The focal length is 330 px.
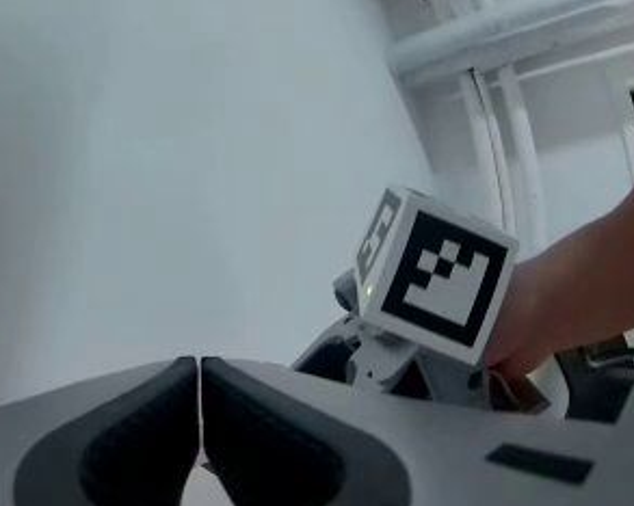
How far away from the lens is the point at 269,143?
23.70 inches

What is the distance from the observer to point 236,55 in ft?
1.758

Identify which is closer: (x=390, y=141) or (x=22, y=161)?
(x=22, y=161)

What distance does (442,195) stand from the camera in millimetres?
1687

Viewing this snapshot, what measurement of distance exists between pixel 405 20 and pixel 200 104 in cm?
160.1

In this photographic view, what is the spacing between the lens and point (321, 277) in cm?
73.5

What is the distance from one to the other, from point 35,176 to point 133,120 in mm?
155

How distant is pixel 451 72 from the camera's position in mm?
1425

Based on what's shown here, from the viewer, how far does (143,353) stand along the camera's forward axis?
0.369 m

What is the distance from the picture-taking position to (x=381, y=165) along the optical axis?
3.601 feet

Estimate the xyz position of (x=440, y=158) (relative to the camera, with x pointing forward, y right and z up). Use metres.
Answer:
(1.663, 0.632, 0.447)

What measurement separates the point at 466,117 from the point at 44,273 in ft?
5.818

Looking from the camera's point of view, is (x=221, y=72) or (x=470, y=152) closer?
(x=221, y=72)

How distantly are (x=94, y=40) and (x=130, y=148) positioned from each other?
0.160m

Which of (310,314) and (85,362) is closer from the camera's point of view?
(85,362)

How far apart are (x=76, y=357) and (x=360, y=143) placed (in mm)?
892

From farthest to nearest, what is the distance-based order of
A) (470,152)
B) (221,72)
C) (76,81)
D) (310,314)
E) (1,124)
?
(470,152), (310,314), (221,72), (76,81), (1,124)

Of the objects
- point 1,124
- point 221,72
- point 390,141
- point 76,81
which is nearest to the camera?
point 1,124

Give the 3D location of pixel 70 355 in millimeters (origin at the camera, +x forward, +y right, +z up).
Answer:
(286, -256, -126)

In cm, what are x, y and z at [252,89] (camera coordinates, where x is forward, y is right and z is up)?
(56.8, -10.8, 31.0)

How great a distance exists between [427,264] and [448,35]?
1453 mm

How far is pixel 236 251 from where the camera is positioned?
0.518 meters

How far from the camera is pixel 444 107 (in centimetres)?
160.0
